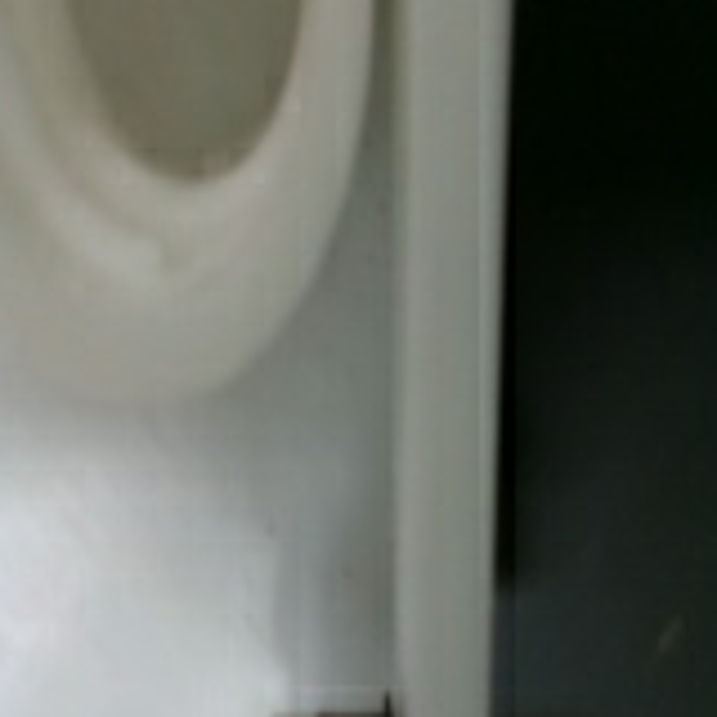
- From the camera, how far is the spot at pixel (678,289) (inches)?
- around 4.1 in
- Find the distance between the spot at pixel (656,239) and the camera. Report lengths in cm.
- around 10.2 cm
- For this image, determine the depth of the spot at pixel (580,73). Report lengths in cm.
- around 9.8 cm
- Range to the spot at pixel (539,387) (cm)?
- around 10.6 cm
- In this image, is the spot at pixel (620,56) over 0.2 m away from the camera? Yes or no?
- no
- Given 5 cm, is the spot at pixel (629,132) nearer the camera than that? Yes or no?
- no
